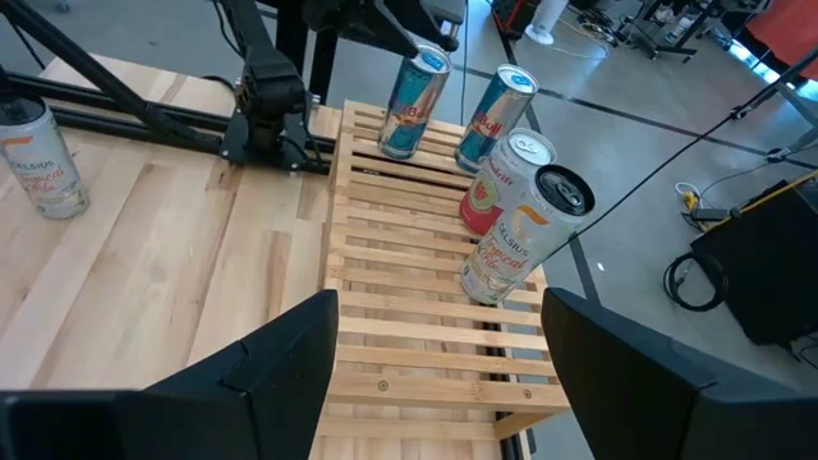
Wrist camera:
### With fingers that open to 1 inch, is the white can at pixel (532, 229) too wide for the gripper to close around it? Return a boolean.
true

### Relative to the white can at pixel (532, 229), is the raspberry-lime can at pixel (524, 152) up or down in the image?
up

